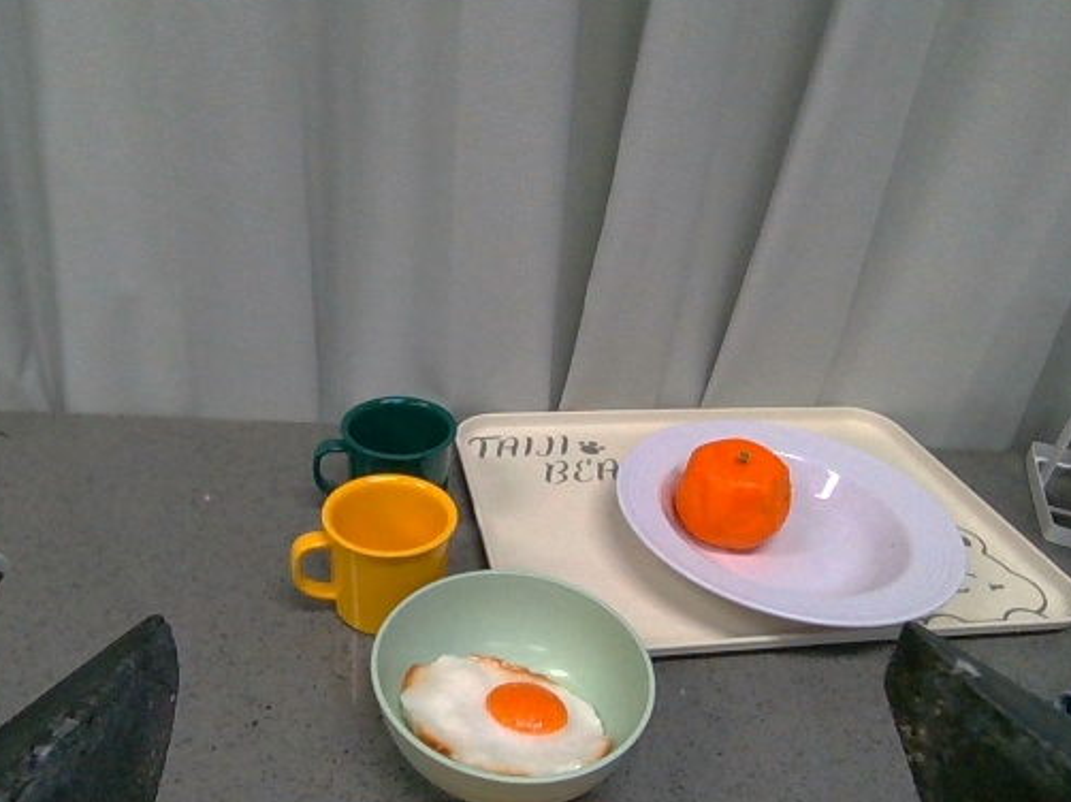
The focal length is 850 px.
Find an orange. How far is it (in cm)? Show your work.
Pixel: (730, 495)
Endpoints: (682, 470), (783, 520)
Apparent size = √((783 - 682)² + (520 - 470)²) = 113 px
Physical size ≈ 7.1 cm
Depth = focal length · physical size / apparent size = 850 · 7.1 / 113 = 53.4 cm
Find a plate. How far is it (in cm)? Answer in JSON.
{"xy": [875, 568], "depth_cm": 56.6}
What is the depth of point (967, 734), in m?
0.084
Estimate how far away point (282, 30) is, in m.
0.537
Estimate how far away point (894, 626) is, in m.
0.509
